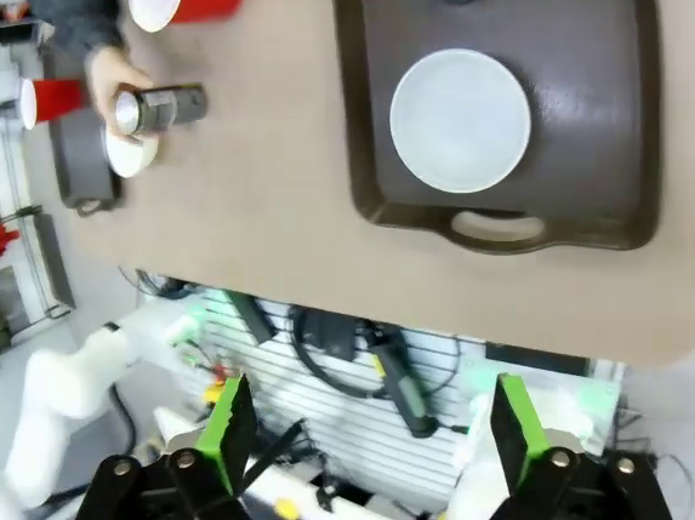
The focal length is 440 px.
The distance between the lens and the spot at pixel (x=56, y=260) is 3.42 m.
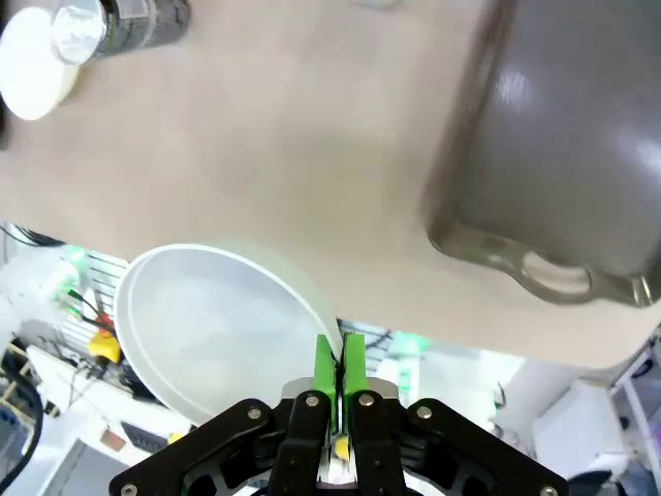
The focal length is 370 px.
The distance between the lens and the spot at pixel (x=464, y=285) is 0.35 m.
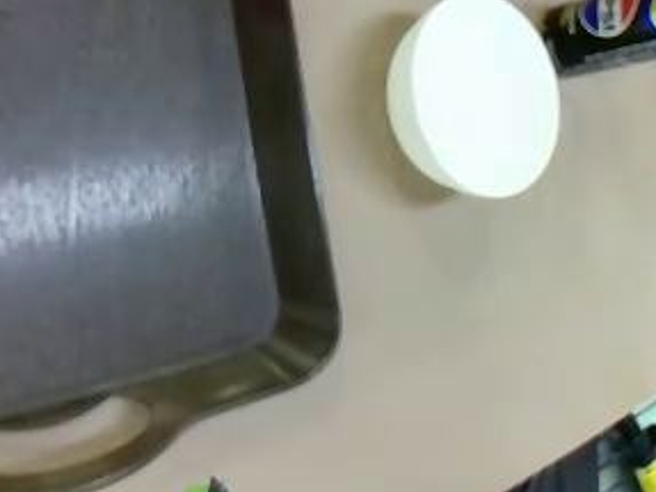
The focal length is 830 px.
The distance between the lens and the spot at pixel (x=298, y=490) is 0.42 m.
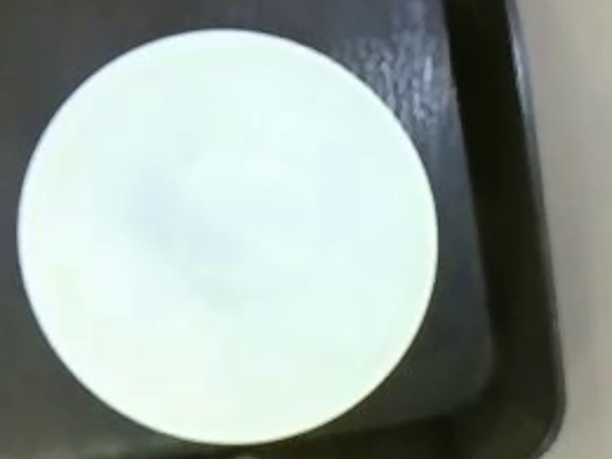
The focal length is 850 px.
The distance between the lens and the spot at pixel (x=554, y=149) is 0.27 m.
